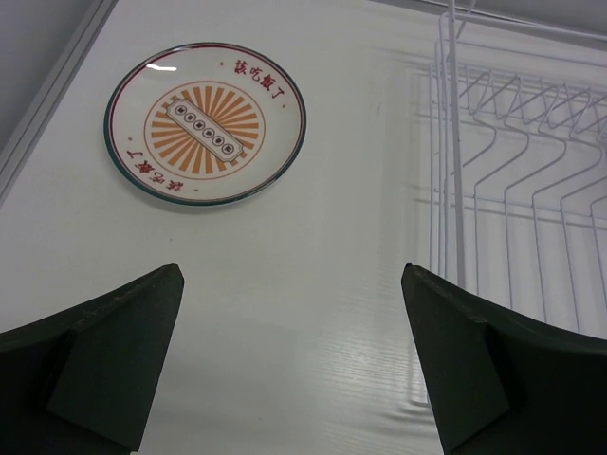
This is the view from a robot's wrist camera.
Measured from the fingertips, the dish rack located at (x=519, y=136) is 40 cm away.
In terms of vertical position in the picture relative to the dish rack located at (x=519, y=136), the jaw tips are further down.
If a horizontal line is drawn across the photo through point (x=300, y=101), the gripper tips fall below it.
